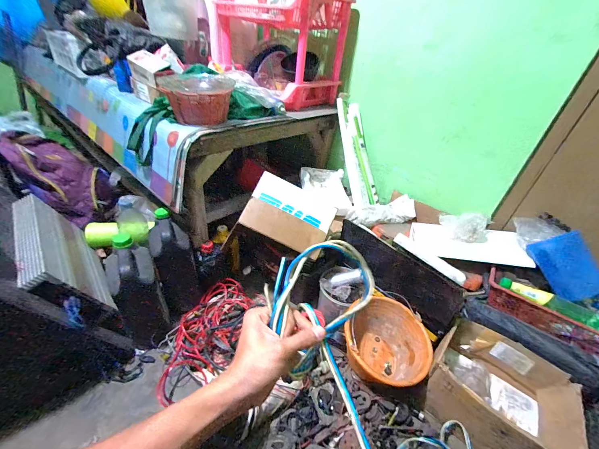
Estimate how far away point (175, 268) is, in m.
0.818
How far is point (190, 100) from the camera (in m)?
0.722
